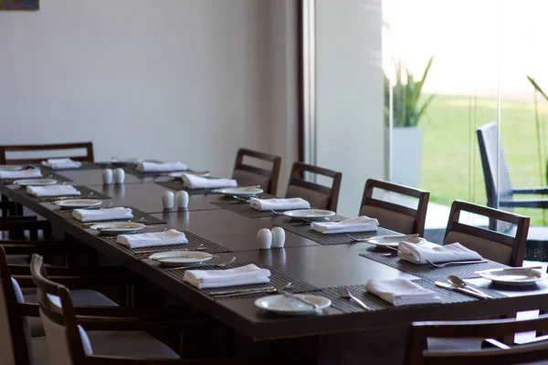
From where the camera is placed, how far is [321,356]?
2.41 m

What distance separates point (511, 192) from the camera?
4496 millimetres

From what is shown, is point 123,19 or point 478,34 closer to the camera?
point 478,34

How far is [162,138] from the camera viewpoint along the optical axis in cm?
622

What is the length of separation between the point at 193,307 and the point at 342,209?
11.7 feet

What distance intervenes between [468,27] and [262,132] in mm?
2217

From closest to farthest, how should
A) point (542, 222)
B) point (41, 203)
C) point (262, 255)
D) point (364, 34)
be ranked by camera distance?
1. point (262, 255)
2. point (41, 203)
3. point (542, 222)
4. point (364, 34)

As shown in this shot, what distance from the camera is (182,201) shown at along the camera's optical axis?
3512 mm

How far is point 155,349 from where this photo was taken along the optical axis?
2.54 m

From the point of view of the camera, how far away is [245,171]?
478 cm

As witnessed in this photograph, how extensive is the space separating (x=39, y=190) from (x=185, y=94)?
249 cm

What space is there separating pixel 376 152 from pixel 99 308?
11.6 feet

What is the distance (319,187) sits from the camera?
397 cm

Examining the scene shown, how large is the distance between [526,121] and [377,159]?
1.48 meters

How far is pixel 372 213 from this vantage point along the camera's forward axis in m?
3.53

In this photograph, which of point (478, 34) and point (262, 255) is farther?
point (478, 34)

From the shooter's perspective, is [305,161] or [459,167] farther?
[305,161]

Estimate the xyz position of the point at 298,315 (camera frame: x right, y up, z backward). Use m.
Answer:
(0.06, -0.31, -1.92)

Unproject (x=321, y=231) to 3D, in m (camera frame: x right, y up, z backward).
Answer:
(0.17, -0.18, -2.99)

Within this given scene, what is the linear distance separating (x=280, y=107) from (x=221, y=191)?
2444mm

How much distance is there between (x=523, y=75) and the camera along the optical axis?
4387mm

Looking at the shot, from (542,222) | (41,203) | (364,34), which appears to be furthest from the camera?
(364,34)

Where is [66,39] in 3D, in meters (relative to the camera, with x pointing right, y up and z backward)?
(-1.48, 1.02, -5.87)
